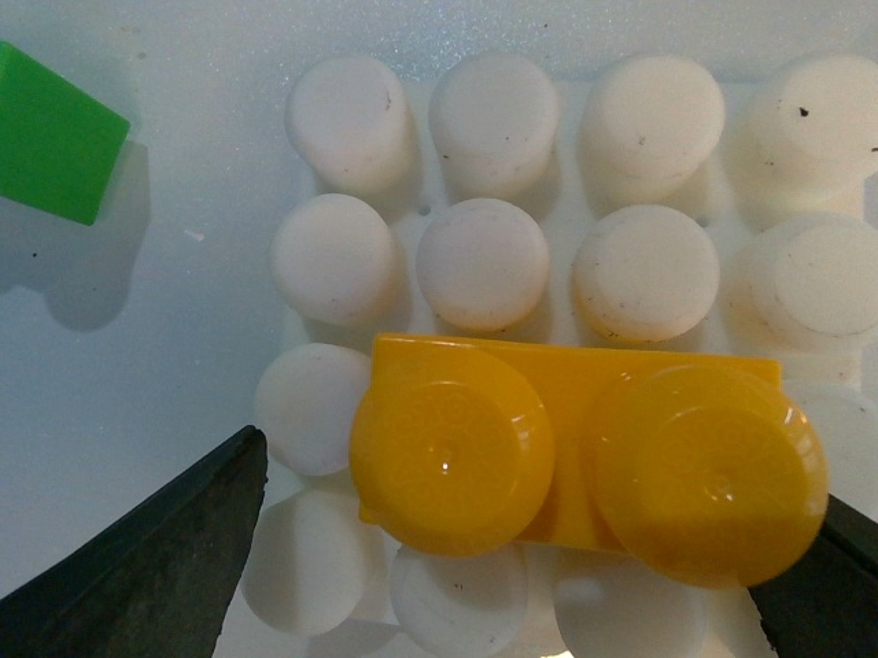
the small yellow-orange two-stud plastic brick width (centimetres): 2.9
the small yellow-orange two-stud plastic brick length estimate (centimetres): 5.8
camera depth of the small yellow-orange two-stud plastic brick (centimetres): 7.8
